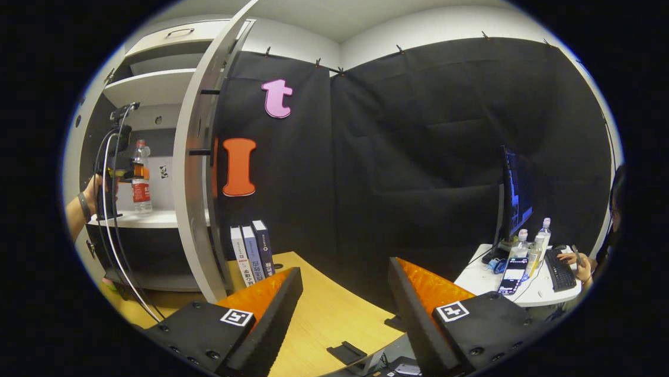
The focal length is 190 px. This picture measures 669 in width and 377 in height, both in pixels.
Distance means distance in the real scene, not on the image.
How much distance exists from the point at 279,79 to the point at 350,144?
0.634 meters

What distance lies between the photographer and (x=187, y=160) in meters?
0.186

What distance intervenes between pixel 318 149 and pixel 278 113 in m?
0.331

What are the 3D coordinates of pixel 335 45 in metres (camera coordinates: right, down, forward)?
(0.001, -1.921, 1.621)

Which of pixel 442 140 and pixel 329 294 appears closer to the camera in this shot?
pixel 329 294

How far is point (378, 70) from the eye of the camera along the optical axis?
3.024 ft

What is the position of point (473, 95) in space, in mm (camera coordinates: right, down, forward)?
(647, -492, 593)

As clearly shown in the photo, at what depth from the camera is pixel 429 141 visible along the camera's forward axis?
0.777 m

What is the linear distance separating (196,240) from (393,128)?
96.3 cm

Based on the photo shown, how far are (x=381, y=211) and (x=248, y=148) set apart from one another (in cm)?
77.1

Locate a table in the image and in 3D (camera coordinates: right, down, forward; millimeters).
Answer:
[321, 323], at (-40, 416, 388)

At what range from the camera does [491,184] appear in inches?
23.58

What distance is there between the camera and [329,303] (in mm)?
492

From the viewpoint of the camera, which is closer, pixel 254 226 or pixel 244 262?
pixel 244 262

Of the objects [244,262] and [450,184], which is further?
[450,184]

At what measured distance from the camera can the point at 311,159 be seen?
104.6cm

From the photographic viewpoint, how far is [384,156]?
0.949 m

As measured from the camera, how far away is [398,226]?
902 millimetres
